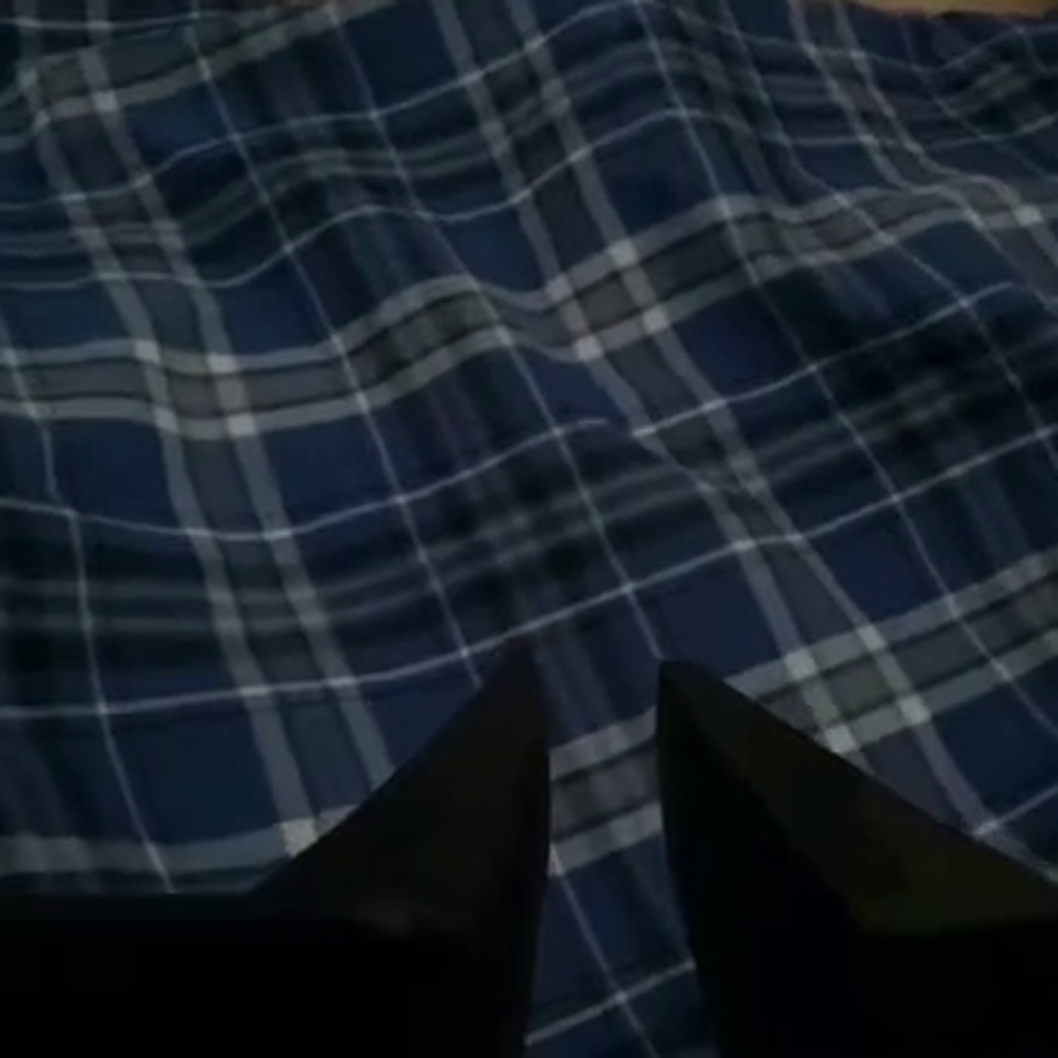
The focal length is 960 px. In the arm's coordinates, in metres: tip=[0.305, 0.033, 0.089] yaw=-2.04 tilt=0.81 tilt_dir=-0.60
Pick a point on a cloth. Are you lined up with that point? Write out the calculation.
Cloth: pixel (595, 747)
Where the gripper would land if it went straight down: (508, 820)
Error right in the picture ~ 0.018 m
Error up in the picture ~ 0.014 m
Picture right, in the arm's axes = (cos(yaw), sin(yaw)) = (cos(-2.04), sin(-2.04)) = (-0.452, -0.892)
Picture up, in the arm's axes = (-sin(yaw), cos(yaw)) = (0.892, -0.452)
Move = error right * picture right + error up * picture up = 0.018 * (-0.452, -0.892) + 0.014 * (0.892, -0.452) = (0.004, -0.022) m
Goal = tip + move = (0.305, 0.033) + (0.004, -0.022) = (0.309, 0.011) m
Distance to move = sqrt(0.004**2 + (-0.022)**2) = 0.022 m
Lined up (within 0.02 m)? 0.022 >= 0.02, so no
